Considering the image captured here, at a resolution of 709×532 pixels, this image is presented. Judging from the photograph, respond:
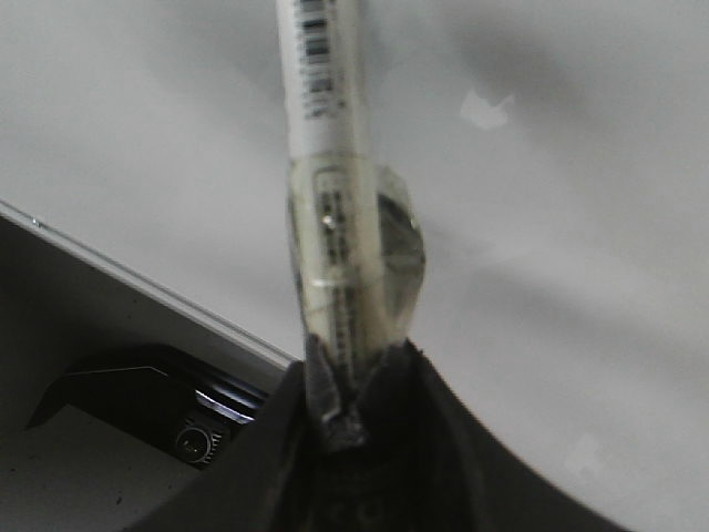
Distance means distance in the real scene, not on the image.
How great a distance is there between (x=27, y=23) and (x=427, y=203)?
0.466 feet

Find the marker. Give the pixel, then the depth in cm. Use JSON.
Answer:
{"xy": [334, 166], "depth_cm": 9.6}

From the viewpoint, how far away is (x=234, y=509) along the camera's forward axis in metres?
0.065

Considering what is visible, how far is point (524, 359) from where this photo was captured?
0.648ft

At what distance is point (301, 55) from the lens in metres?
0.095

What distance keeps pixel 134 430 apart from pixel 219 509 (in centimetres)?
83.5

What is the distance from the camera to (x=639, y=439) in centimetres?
20.1

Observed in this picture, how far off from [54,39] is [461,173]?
138mm

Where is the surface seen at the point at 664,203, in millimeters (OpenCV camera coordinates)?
(77, -12, 136)

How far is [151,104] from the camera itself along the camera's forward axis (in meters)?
0.184

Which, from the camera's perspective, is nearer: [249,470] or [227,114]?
[249,470]

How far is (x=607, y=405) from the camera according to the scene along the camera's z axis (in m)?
0.195

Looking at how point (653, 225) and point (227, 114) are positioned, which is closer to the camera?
point (653, 225)

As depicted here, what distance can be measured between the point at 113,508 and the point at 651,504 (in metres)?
0.617

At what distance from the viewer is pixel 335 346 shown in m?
0.097

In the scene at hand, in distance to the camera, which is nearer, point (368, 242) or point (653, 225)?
point (368, 242)

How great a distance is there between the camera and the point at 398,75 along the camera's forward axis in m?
0.141

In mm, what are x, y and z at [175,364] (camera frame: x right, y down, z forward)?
(-301, 190, 941)
